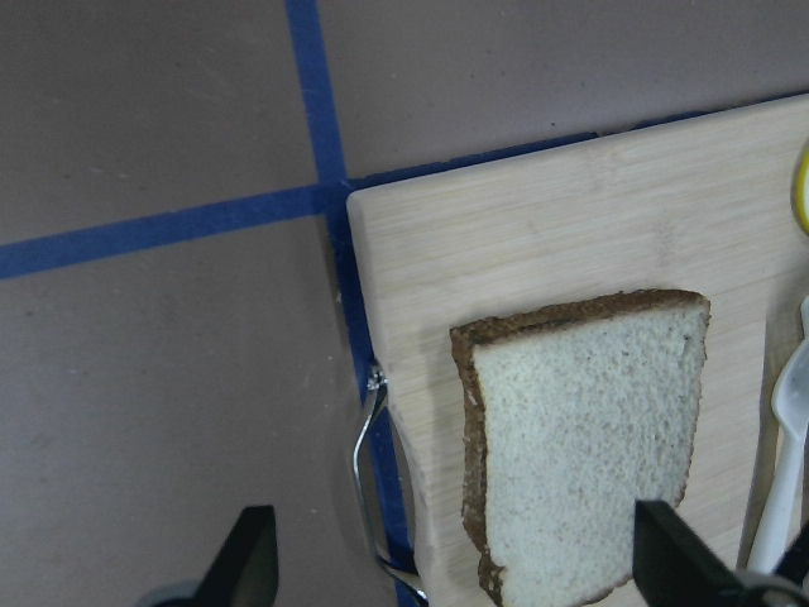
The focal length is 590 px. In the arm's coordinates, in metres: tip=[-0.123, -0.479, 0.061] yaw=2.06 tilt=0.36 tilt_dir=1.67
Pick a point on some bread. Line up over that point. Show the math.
Bread: at (583, 391)
Going straight down, the gripper lands at: (382, 420)
Gap right in the image: about 0.075 m
Gap up in the image: about 0.007 m
Image right, in the arm's axes = (cos(yaw), sin(yaw)) = (cos(2.06), sin(2.06)) = (-0.470, 0.883)
Image up, in the arm's axes = (-sin(yaw), cos(yaw)) = (-0.883, -0.470)
Move = gap right * image right + gap up * image up = 0.075 * (-0.470, 0.883) + 0.007 * (-0.883, -0.470) = (-0.041, 0.063) m
Target = tip + move = (-0.123, -0.479) + (-0.041, 0.063) = (-0.164, -0.416) m
Length of the move = sqrt((-0.041)^2 + 0.063^2) = 0.075 m
Lined up before the move (within 0.02 m)? 0.075 >= 0.02, so no
